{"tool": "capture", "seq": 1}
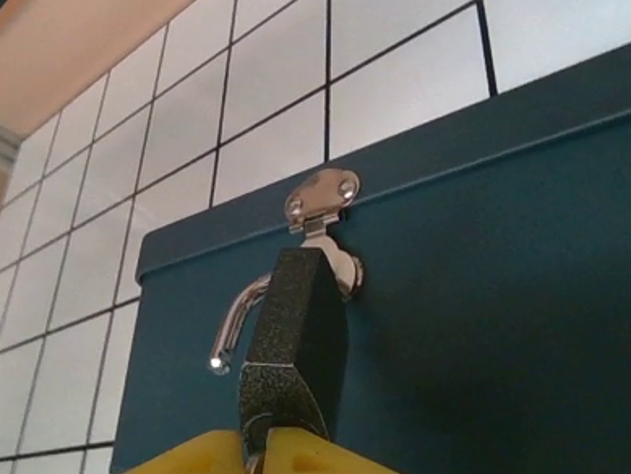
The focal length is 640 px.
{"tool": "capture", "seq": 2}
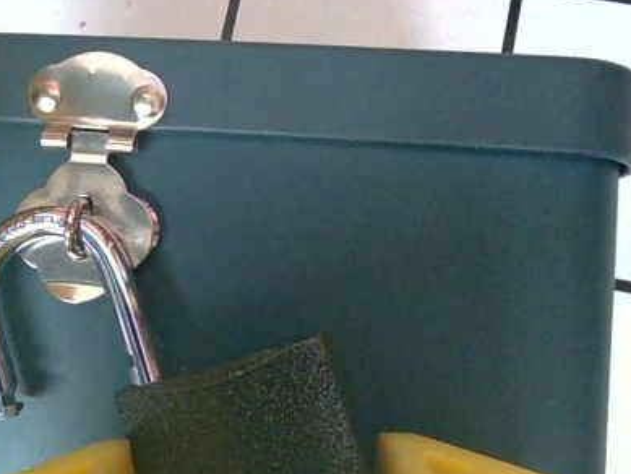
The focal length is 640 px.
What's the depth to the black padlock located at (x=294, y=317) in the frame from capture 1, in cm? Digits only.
10.2
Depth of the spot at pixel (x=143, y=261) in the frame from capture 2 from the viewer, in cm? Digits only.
9.6
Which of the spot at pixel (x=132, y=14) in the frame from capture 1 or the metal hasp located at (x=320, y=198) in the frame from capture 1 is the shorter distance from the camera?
metal hasp located at (x=320, y=198) in the frame from capture 1
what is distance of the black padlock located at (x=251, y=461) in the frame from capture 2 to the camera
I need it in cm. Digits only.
8.1
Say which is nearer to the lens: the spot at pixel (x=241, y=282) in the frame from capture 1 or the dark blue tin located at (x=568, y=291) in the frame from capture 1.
dark blue tin located at (x=568, y=291) in the frame from capture 1
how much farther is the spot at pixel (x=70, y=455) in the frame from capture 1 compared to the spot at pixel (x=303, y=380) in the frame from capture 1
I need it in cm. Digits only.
32.3
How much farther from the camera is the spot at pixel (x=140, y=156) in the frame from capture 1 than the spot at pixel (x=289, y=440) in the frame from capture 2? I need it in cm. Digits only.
44.9
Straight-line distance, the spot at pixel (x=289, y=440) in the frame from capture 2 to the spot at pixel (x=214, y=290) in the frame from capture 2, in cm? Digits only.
2.5
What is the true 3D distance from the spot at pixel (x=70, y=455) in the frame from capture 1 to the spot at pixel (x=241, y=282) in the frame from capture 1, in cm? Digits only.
31.8
